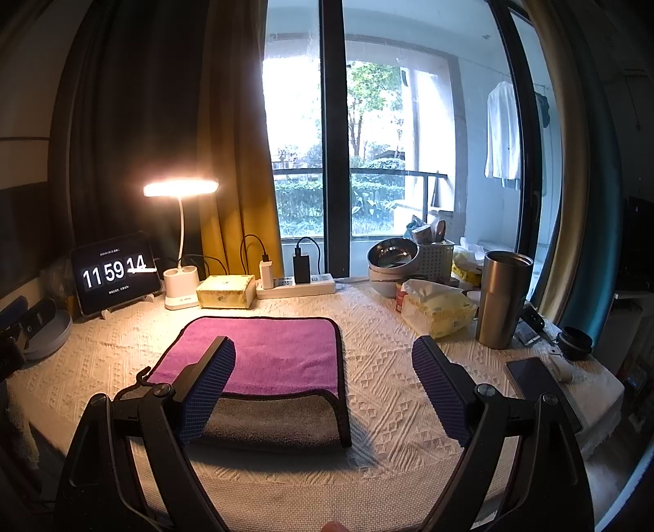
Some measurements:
Prompt: At which pixel can you see a steel tumbler, and how far away, in cm?
Response: x=502, y=299, 32 centimeters

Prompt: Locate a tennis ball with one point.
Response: Not in frame.

